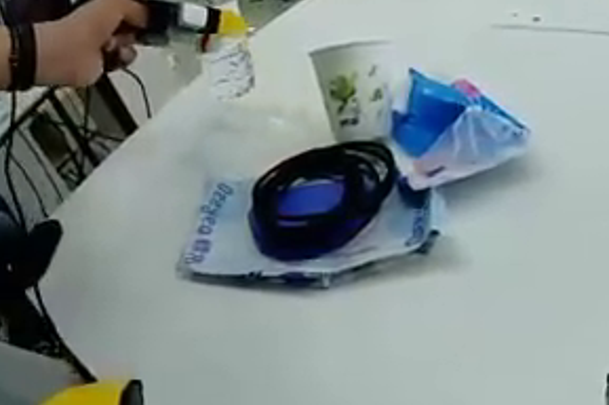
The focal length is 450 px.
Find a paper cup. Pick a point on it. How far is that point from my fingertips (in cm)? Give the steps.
Where the fingertips would meet: pixel (406, 376), depth: about 12.8 cm
Paper cup: pixel (350, 74), depth: about 34.2 cm
Ahead = object depth - fingertip depth = 34.2 - 12.8 = 21.4 cm
Right of the fingertips: about -2.6 cm
Down from the fingertips: about -14.9 cm
Total distance = sqrt(ahead^2 + right^2 + down^2) = sqrt(21.4^2 + (-2.6)^2 + (-14.9)^2) = 26.2 cm
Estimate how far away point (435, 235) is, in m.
0.275
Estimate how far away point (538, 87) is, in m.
0.403
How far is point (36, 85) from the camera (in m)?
0.287
